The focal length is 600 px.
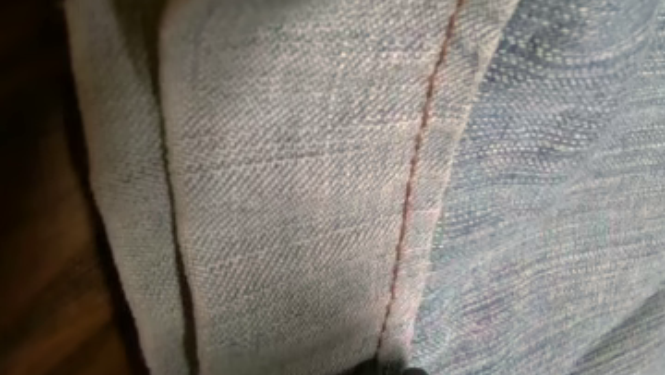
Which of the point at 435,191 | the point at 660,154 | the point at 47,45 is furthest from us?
the point at 660,154

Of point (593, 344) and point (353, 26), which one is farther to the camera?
point (593, 344)

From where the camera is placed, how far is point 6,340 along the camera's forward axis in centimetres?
7.5

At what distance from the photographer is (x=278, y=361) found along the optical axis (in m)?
0.092

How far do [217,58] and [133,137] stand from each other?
0.044 feet

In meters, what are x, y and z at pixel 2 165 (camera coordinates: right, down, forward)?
(-0.035, -0.002, 0.068)

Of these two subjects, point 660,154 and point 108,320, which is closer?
point 108,320

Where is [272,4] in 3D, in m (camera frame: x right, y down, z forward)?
(-0.007, -0.022, 0.073)

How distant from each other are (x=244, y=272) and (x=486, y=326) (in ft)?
0.162

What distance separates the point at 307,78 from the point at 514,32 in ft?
0.113

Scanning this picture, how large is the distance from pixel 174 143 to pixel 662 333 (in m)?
0.122

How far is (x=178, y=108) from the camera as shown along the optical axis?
0.242 feet

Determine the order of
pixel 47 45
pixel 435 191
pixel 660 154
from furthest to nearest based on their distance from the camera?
1. pixel 660 154
2. pixel 435 191
3. pixel 47 45

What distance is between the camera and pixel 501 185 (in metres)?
0.099

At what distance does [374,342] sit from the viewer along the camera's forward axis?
9.8cm

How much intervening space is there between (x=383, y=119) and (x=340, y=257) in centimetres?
2.2

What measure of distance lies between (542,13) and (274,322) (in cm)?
6.3

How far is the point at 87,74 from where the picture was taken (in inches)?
2.70

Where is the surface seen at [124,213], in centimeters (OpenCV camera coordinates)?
(-2.5, 0.3, 7.6)

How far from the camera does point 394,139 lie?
0.088 metres

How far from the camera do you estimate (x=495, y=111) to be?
0.094m

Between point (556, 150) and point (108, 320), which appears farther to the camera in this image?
point (556, 150)

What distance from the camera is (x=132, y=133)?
7.3 cm
